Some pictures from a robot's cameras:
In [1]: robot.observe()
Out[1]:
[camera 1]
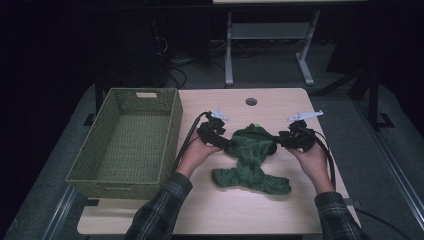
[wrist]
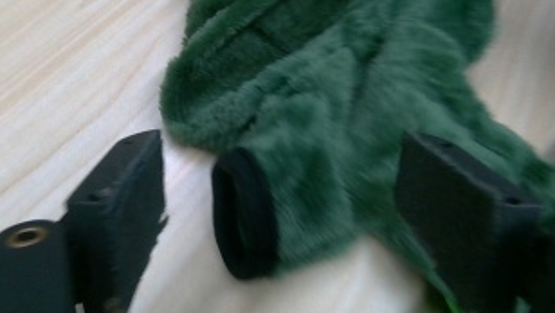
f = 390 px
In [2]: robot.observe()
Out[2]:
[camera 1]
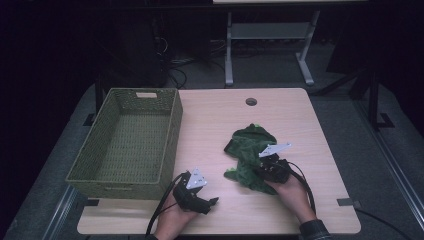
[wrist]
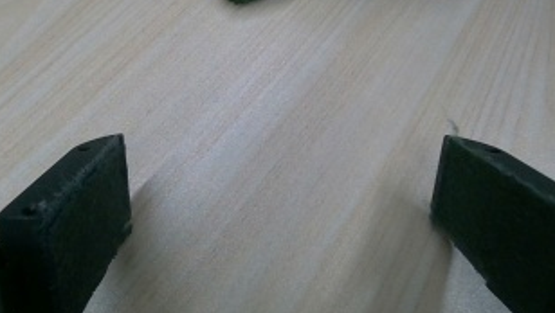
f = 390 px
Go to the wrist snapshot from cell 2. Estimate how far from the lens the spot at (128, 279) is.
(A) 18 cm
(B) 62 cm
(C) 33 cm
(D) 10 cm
(D)
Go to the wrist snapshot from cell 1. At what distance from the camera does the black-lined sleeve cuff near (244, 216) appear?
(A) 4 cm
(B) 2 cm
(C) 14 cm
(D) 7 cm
(C)
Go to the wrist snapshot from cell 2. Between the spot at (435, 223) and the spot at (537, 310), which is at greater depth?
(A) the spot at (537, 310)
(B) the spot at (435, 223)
(B)
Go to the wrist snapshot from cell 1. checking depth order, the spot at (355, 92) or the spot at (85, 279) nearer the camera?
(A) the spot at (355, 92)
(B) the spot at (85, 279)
(B)
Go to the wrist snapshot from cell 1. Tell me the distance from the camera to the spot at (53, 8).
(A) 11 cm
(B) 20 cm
(B)
